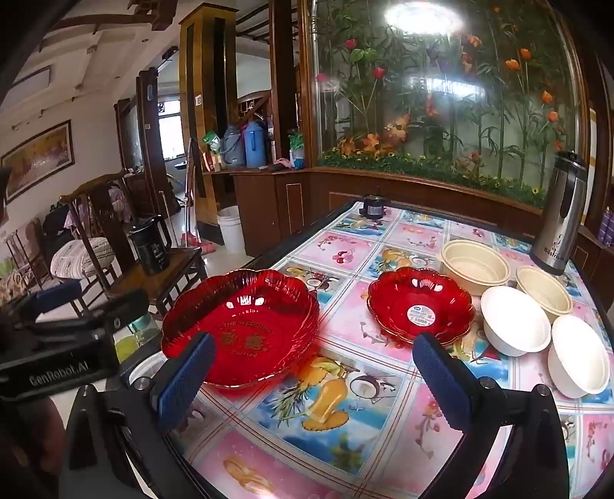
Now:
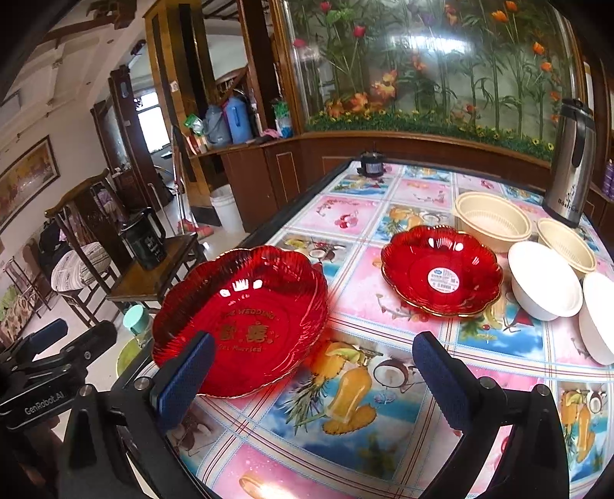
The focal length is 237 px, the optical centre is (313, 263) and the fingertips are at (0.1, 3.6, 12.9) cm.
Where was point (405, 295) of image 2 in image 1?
[385, 325]
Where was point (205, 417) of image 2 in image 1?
[201, 405]
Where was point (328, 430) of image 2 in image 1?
[306, 426]
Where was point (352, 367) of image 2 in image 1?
[332, 378]
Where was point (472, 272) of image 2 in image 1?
[447, 310]
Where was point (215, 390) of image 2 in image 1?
[212, 382]
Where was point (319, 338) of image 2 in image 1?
[307, 352]
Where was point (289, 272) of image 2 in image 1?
[289, 294]
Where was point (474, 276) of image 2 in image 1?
[448, 314]
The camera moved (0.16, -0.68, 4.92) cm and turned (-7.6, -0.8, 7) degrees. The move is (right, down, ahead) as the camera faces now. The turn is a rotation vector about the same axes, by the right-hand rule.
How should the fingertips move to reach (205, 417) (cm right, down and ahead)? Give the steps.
Same point in image 1: (201, 405)
Lens distortion: large, but it mostly cancels out here
With the camera's turn undone = (201, 405) rotated by (7.6, 0.8, -7) degrees = (227, 376)
Parallax in y = 376 - 417 = -41 px
Pixels from centre = 376 - 263 = 113 px
Depth = (focal length * move down - pixels from centre * move ahead) / parallax = (237 * (-0.68) - 113 * 4.92) / (-41) = (-161.16 - 555.96) / (-41) = -717.12 / (-41) = 17.5 cm
Right of the camera ~ -10.3 cm
Down from the camera ~ 14.7 cm
Offset = (right, down, depth) - fingertips = (-10.3, 14.7, 17.5) - (0.1, 3.6, 12.9) = (-10.4, 11.1, 4.6) cm
Between the fingers? no
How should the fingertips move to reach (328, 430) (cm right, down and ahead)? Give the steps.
Same point in image 1: (306, 426)
Lens distortion: large, but it mostly cancels out here
With the camera's turn undone = (306, 426) rotated by (7.6, 0.8, -7) degrees = (326, 383)
Parallax in y = 383 - 430 = -47 px
Pixels from centre = 383 - 263 = 120 px
Depth = (focal length * move down - pixels from centre * move ahead) / parallax = (237 * (-0.68) - 120 * 4.92) / (-47) = (-161.16 - 590.4) / (-47) = -751.56 / (-47) = 16.0 cm
Right of the camera ~ 1.2 cm
Down from the camera ~ 13.7 cm
Offset = (right, down, depth) - fingertips = (1.2, 13.7, 16.0) - (0.1, 3.6, 12.9) = (1.1, 10.1, 3.1) cm
Between the fingers? no
